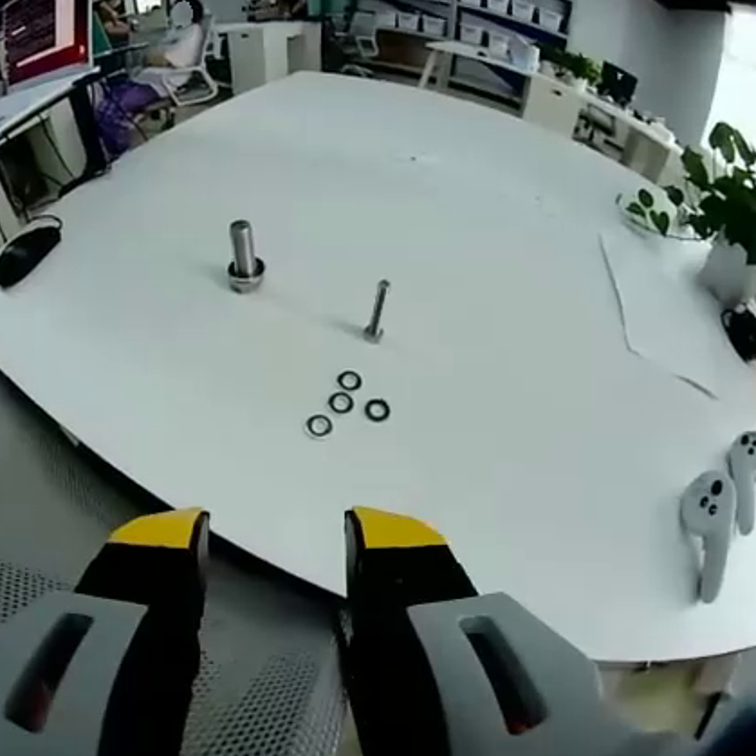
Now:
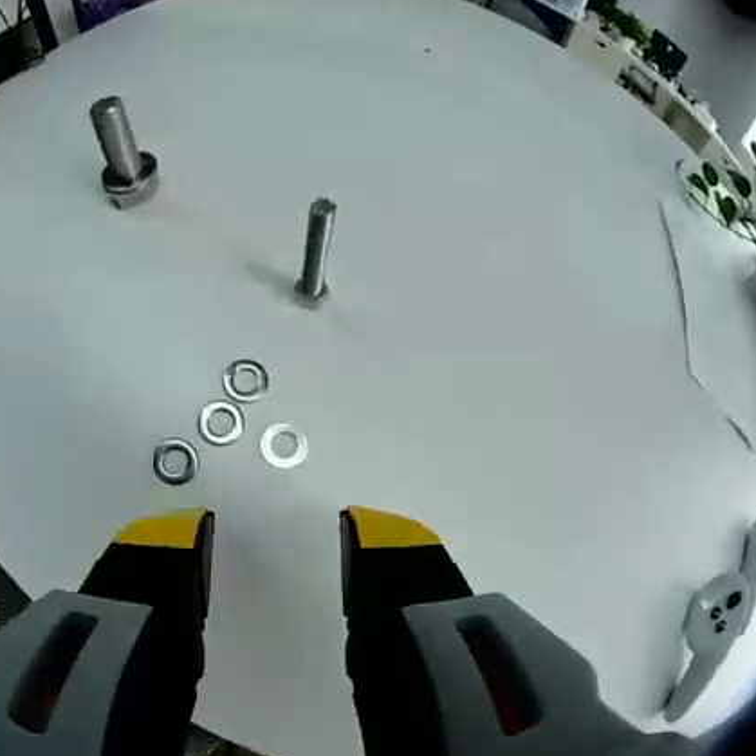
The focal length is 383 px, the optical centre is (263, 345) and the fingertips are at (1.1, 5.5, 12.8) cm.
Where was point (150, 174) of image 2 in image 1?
[262, 271]
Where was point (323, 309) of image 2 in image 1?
[383, 343]
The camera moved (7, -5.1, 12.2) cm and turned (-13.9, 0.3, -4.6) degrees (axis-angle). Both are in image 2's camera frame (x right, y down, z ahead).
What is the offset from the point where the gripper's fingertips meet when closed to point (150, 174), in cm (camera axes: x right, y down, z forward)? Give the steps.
Match in image 1: (262, 271)
Lens distortion: too large to triangulate
Estimated depth: about 20.0 cm
Right of the camera: about -6.5 cm
Down from the camera: about -10.0 cm
Offset = (right, down, depth) - fingertips = (-6.5, -10.0, 20.0) - (1.1, 5.5, 12.8) = (-7.6, -15.5, 7.2) cm
Between the fingers? no
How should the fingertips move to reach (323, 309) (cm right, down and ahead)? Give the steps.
Match in image 1: (383, 343)
Lens distortion: small
Without the rotation = (383, 343) rotated by (13.9, -0.3, 4.6) degrees = (388, 258)
Disparity in x = 388 - 323 = 65 px
Pixels from centre = 388 - 263 = 125 px
Depth = (focal length * move right - pixels from centre * move ahead) / disparity = (383 * 7 - 125 * 12.2) / 65 = (2681 - 1525) / 65 = 1156 / 65 = 17.8 cm
Right of the camera = (x - centre x) * depth / focal length = (323 - 263) * 17.8 / 383 = 2.8 cm
Down from the camera = (y - centre y) * depth / focal length = (309 - 345) * 17.8 / 383 = -1.7 cm
Offset = (right, down, depth) - fingertips = (2.8, -1.7, 17.8) - (1.1, 5.5, 12.8) = (1.7, -7.2, 5.0) cm
Between the fingers? no
